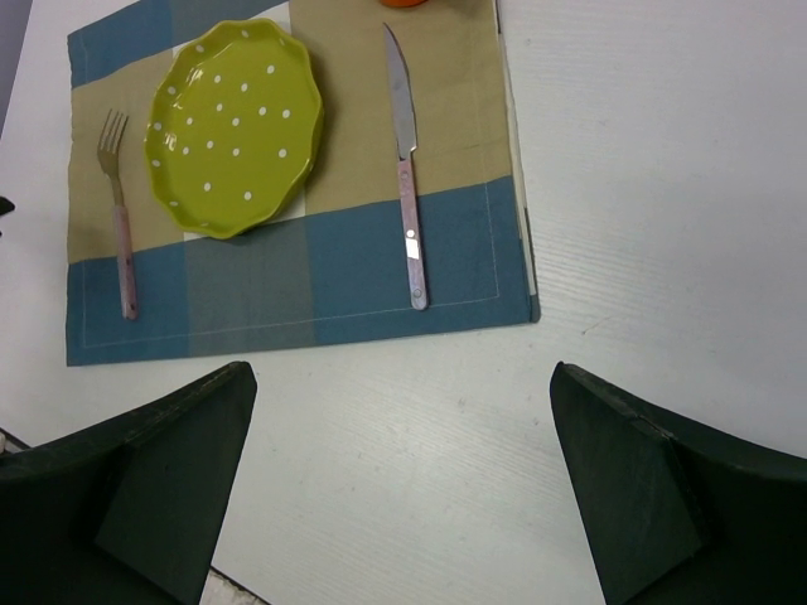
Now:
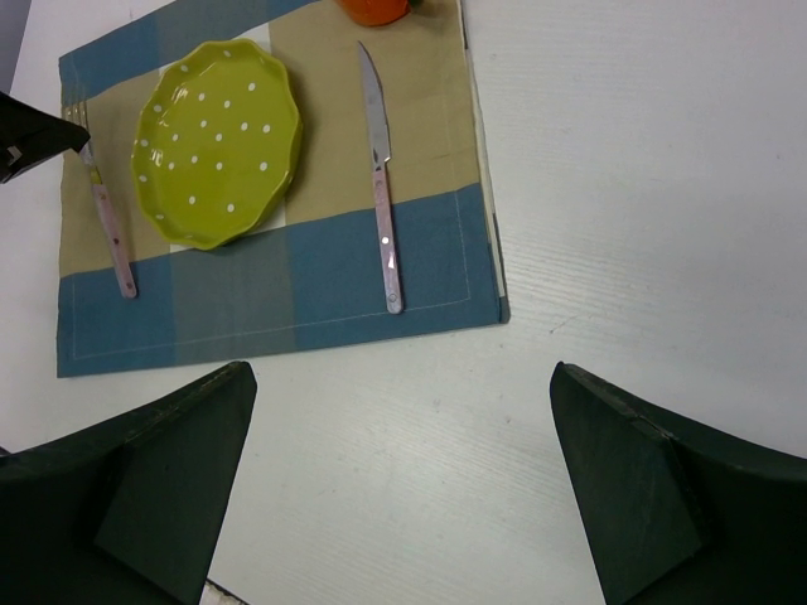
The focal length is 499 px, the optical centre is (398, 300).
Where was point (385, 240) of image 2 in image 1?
[410, 233]
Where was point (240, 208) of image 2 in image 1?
[257, 196]
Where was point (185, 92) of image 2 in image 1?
[201, 74]
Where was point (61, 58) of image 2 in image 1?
[69, 36]
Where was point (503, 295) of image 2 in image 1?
[534, 293]
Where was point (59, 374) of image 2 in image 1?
[69, 363]
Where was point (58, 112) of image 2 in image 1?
[68, 93]
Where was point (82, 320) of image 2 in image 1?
[93, 308]
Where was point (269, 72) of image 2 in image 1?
[289, 54]
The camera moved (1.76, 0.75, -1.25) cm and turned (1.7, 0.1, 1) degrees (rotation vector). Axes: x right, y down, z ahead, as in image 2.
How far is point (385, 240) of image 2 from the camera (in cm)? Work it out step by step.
Same point in image 1: (410, 233)
Lens distortion: small
Without the rotation = (410, 233) rotated by (-1.7, -0.1, -1) degrees = (408, 248)
Disparity in x = 408 - 385 = 23 px
Pixels from centre = 408 - 398 = 10 px
Depth = (focal length * move right - pixels from centre * move ahead) / disparity = (499 * 1.76 - 10 * (-1.25)) / 23 = (878.24 - (-12.5)) / 23 = 890.74 / 23 = 38.7 cm
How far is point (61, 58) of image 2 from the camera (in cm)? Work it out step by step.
Same point in image 1: (69, 36)
Lens distortion: small
Without the rotation = (69, 36) rotated by (-1.7, -0.1, -1) degrees = (68, 60)
Disparity in x = 68 - 61 = 7 px, too small to triangulate
Estimated depth: about 57.5 cm
